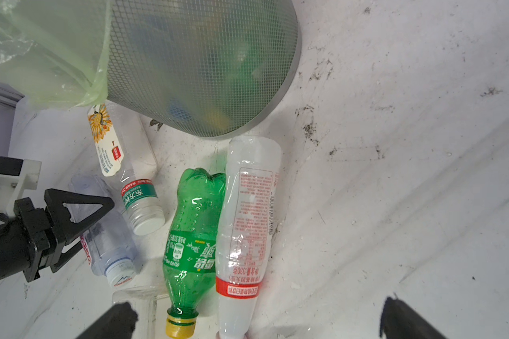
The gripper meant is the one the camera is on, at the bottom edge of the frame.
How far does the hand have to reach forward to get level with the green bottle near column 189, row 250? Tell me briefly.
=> About 14.1cm, forward only.
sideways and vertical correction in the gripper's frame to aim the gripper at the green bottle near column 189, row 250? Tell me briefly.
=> Shift 6.8cm to the left and 10.4cm down.
